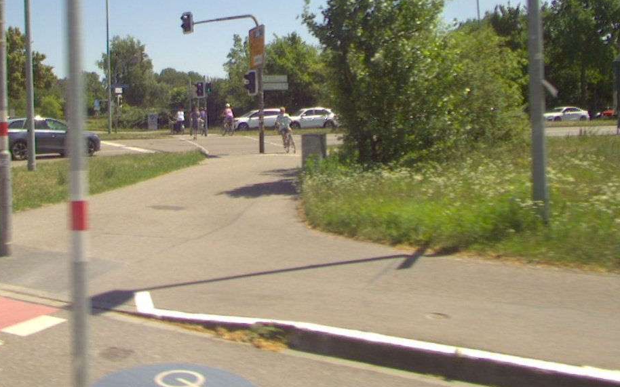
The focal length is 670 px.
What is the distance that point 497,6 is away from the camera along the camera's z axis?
209 ft

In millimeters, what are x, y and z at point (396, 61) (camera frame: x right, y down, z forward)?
(1561, -2358, 12671)

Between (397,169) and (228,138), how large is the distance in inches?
958

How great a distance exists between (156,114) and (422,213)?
5164 cm

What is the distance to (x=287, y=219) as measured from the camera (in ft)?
30.0

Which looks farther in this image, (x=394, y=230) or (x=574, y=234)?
(x=394, y=230)

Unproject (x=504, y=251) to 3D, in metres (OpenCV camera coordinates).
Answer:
(1.83, 0.52, 7.08)

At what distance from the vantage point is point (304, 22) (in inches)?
517

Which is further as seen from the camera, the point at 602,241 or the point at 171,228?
the point at 171,228

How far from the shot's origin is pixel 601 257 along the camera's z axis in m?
6.67

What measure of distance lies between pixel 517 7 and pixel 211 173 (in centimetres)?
5379

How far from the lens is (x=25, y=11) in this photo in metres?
15.7

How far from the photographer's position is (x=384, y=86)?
1308cm

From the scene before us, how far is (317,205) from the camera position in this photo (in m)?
9.20

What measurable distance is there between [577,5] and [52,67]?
49652 mm

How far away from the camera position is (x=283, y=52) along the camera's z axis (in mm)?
56968

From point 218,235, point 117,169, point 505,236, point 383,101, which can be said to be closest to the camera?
point 505,236

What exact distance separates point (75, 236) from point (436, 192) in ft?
17.0

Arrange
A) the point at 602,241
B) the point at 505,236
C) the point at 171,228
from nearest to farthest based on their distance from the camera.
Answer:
the point at 602,241
the point at 505,236
the point at 171,228

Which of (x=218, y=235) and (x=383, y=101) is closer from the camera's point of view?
(x=218, y=235)

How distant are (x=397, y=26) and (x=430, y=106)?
1.73m

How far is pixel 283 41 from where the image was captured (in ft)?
202

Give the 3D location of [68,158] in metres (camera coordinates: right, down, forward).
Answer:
(-7.31, -0.97, 19.45)
